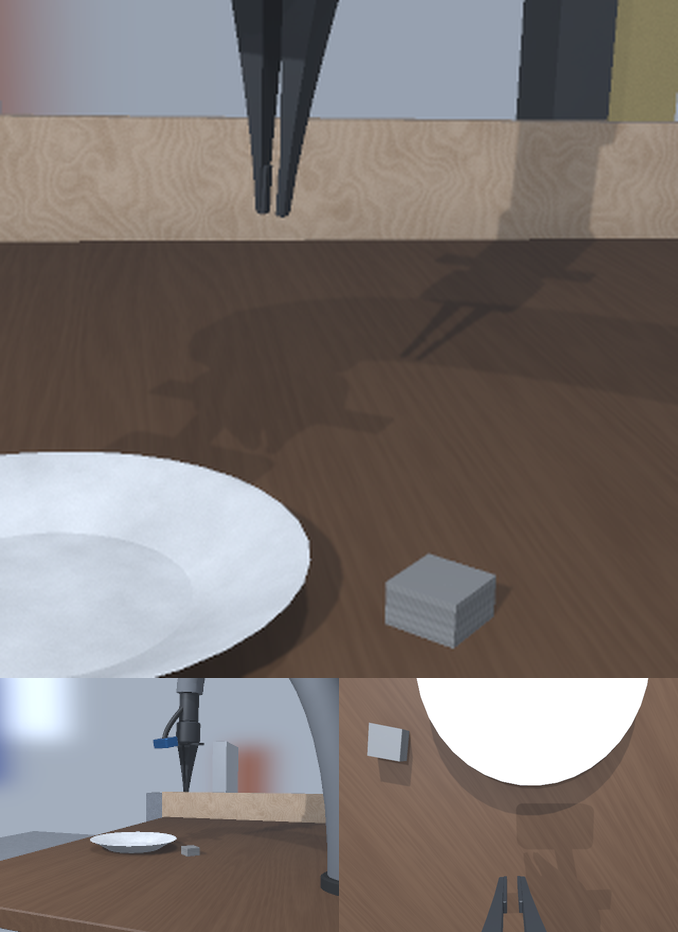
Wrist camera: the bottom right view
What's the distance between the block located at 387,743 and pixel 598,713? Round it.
Around 21 cm.

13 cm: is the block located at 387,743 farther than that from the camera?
Yep.

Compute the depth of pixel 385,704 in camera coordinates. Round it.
Around 23 cm.

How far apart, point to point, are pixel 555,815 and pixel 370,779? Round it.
Around 21 cm.

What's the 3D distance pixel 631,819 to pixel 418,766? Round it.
Around 25 cm.

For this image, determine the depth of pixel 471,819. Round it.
Around 26 cm.

